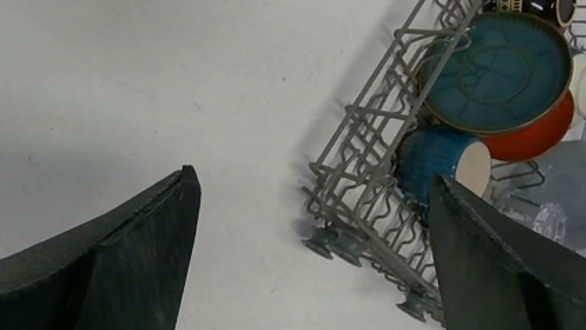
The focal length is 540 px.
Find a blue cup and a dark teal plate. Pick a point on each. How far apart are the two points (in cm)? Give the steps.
Blue cup: pixel (433, 152), depth ≈ 49.7 cm
Dark teal plate: pixel (506, 73), depth ≈ 50.7 cm
Gap in the image plane ≈ 10.2 cm
Depth gap = 50.7 − 49.7 = 1.0 cm
Total distance = √(gap in the image plane² + depth gap²) = √(10.2² + 1.0²) = 10.2 cm
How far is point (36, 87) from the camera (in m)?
0.31
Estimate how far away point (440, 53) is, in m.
0.55
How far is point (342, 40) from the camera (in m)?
0.46
